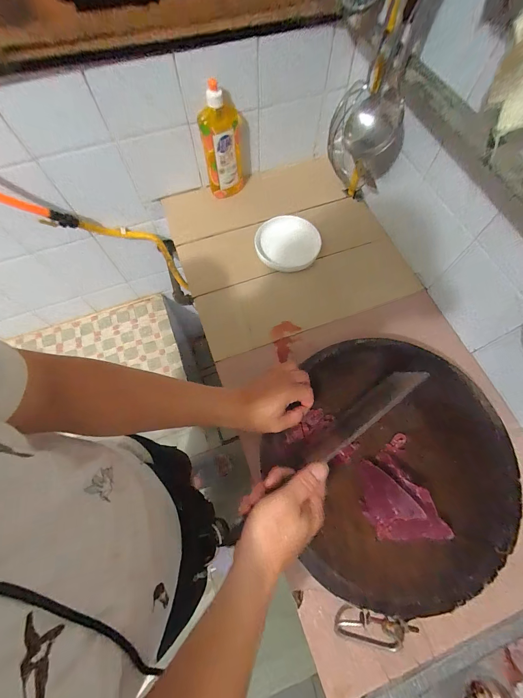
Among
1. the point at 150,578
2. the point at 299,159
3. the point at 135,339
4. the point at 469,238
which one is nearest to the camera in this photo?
the point at 150,578

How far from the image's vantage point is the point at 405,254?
0.608 meters

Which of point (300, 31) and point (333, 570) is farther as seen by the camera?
point (300, 31)

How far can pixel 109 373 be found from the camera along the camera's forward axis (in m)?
0.338

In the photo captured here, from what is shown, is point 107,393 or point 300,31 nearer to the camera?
point 107,393

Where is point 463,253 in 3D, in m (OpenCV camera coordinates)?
(0.345, -0.163, 0.488)

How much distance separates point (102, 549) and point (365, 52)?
33.73 inches

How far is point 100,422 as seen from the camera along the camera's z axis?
0.339 metres

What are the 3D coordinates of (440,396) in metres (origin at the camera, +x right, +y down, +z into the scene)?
(0.289, 0.077, 0.460)

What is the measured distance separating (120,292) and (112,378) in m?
0.717

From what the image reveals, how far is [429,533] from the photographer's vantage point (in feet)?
1.218

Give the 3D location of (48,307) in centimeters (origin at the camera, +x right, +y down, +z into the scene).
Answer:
(-67.3, -13.1, 90.2)

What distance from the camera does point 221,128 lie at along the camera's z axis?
1.907 feet

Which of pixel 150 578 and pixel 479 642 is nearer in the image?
pixel 150 578

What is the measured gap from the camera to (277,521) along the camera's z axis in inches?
10.72

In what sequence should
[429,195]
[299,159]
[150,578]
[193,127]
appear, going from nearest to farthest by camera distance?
[150,578]
[429,195]
[193,127]
[299,159]

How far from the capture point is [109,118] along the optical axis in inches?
20.99

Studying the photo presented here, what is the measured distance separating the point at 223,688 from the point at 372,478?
10.46 inches

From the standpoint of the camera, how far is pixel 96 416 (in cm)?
33.4

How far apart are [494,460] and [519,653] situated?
344 millimetres

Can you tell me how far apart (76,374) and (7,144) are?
0.508m

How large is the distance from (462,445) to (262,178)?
2.308 ft

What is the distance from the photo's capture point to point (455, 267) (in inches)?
20.11
